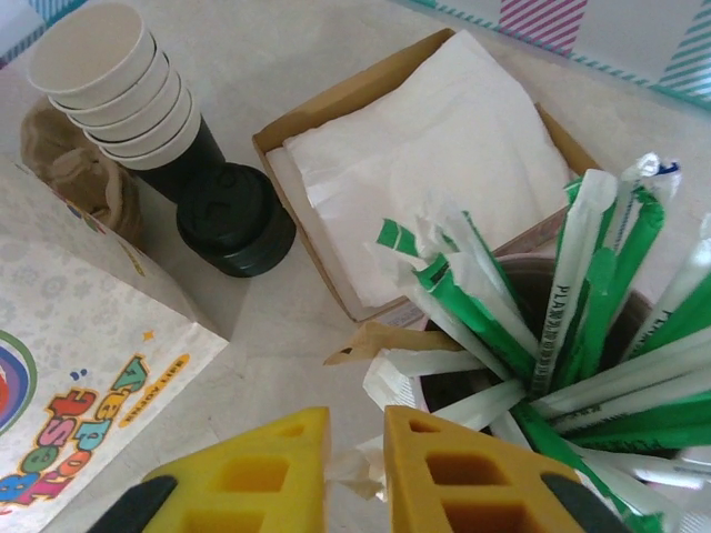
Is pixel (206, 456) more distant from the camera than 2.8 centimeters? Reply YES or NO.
YES.
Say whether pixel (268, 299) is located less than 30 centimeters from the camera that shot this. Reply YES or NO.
NO.
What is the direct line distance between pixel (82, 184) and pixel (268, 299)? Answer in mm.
About 215 millimeters apart.
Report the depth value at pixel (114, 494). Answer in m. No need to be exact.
It's roughly 0.34 meters from the lens.
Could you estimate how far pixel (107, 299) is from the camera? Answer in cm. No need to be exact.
Close to 25 centimeters.
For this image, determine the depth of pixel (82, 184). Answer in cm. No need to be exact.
Maybe 42 centimeters.
